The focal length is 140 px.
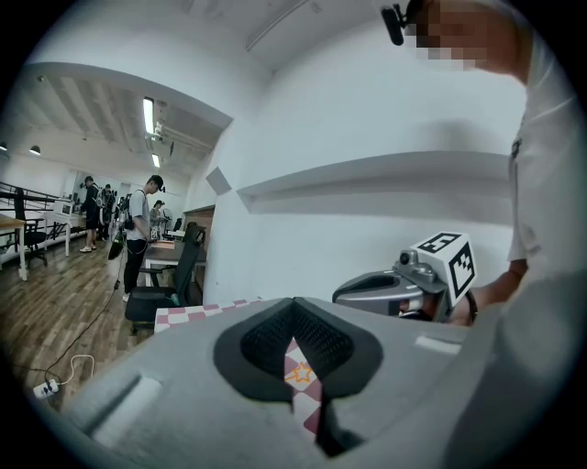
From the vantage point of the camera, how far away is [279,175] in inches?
25.85

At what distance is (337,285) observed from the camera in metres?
0.560

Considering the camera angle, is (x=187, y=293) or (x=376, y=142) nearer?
(x=376, y=142)

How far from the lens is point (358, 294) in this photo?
0.147 meters

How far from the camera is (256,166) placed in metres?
0.844

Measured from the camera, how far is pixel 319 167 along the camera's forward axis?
1.654 ft

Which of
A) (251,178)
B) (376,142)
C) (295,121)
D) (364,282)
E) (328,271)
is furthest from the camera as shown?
(251,178)

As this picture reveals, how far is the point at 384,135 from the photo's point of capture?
340 mm

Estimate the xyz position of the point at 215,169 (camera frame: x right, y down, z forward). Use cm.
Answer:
(-60.2, -49.6, 93.5)

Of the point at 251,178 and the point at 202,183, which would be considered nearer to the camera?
the point at 251,178

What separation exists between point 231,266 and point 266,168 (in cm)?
76.6

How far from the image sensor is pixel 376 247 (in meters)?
0.483

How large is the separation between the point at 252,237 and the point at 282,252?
1.144 feet

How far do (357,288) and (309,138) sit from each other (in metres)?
0.640

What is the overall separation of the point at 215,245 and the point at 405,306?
123.2 cm

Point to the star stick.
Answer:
[300, 373]

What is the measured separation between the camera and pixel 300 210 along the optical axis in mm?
763

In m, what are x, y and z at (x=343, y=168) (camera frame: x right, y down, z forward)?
(0.187, -0.245, 0.478)
